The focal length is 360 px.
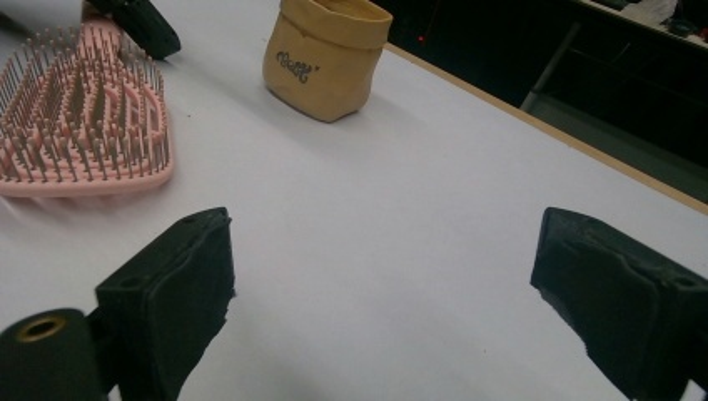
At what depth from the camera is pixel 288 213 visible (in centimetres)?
19.1

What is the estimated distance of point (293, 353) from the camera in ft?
0.447

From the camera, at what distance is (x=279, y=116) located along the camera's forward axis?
10.40 inches

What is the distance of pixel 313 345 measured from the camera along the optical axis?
0.462 ft

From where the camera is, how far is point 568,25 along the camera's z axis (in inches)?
52.43

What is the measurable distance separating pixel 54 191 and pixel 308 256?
10.7 cm

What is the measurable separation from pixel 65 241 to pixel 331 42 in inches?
7.12

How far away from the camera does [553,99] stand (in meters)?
1.496

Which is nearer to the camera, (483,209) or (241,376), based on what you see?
(241,376)

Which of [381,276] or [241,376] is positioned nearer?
[241,376]

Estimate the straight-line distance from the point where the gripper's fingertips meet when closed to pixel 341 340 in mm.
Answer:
59

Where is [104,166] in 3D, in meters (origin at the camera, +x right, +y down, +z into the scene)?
(-0.105, -0.015, 0.153)

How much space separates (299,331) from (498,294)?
10.5 centimetres

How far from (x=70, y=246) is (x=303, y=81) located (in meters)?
0.170

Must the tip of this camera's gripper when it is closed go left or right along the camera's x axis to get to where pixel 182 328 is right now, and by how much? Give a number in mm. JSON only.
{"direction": "left", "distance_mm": 40}

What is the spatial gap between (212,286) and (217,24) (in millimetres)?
368

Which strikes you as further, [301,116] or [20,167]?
[301,116]

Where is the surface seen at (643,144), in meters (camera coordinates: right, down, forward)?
(1.121, -0.219, 1.383)

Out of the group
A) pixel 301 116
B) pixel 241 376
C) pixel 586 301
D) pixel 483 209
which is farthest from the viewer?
pixel 301 116

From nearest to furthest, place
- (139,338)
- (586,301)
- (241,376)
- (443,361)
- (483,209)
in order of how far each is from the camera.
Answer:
(139,338) → (586,301) → (241,376) → (443,361) → (483,209)

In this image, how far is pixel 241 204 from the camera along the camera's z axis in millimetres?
187

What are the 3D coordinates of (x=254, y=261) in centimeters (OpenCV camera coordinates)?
(-4.4, 2.7, 16.3)

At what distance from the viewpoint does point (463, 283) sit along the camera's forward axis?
185 millimetres

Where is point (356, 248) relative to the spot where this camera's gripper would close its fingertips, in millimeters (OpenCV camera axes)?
(-7, 16, 73)

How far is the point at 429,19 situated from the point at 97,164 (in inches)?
75.96

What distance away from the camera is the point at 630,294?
0.069 meters

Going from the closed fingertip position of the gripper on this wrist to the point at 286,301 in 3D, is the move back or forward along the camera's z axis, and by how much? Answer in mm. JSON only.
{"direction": "forward", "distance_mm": 40}
